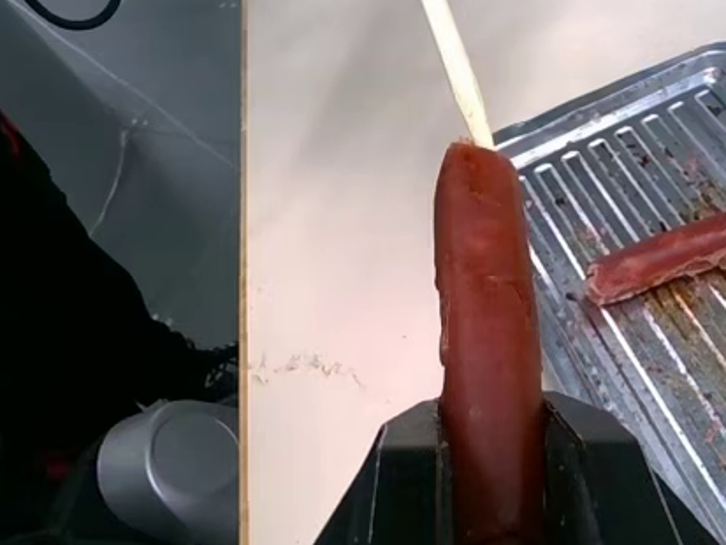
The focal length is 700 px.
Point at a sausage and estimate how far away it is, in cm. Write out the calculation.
Pixel: (721, 241)
Edges: (706, 219), (723, 267)
Apparent span = √((723 - 706)² + (267 - 219)²) = 51 px
Physical span ≈ 1.8 cm
Distance = focal length × physical span / apparent span = 700 × 1.8 / 51 = 24.7 cm
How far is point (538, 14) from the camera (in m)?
0.358
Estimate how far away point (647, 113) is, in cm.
29.3
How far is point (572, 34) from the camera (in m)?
0.344
